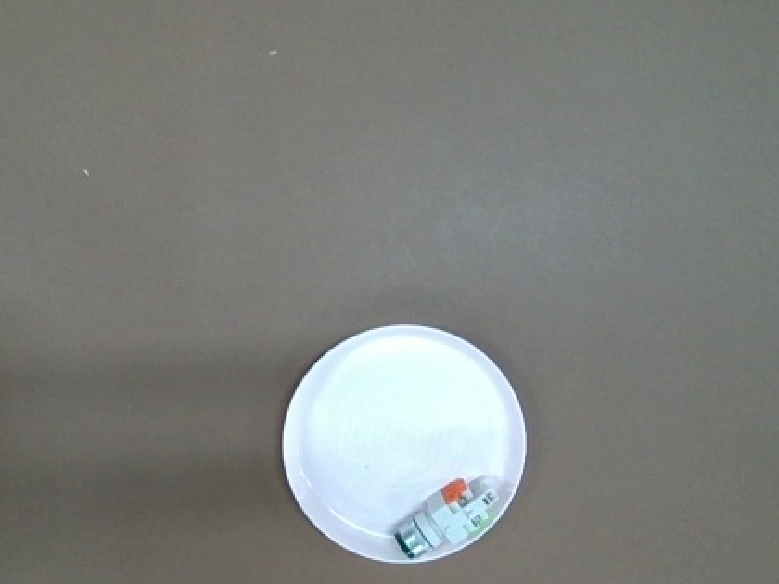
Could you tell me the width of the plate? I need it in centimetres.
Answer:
18.2 cm
